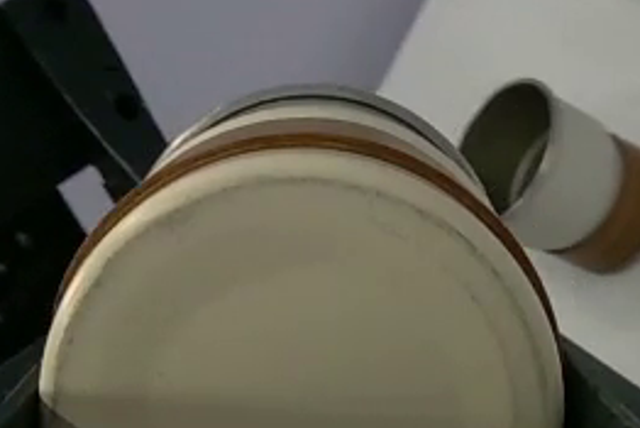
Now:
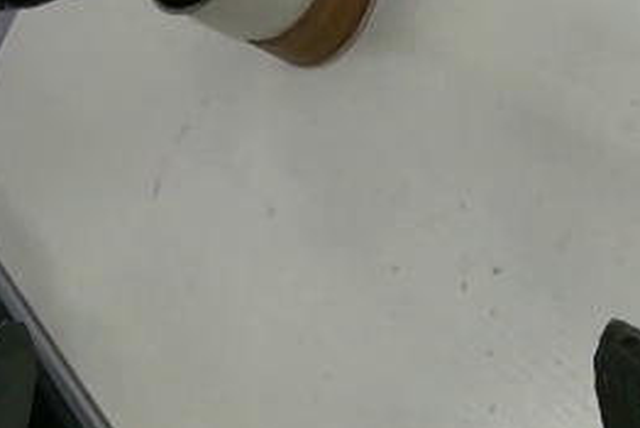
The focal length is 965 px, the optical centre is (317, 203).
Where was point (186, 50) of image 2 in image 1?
hidden
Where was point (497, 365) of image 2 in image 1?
out of view
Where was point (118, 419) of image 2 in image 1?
out of view
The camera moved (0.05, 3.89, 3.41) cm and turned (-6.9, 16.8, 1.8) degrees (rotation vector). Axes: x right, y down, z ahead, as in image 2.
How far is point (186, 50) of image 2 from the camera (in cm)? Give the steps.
Same point in image 1: hidden, so can't triangulate
Estimated depth ≈ 55.2 cm
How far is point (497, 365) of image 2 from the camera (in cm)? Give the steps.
Same point in image 1: out of view, so can't triangulate
Estimated depth ≈ 36.0 cm
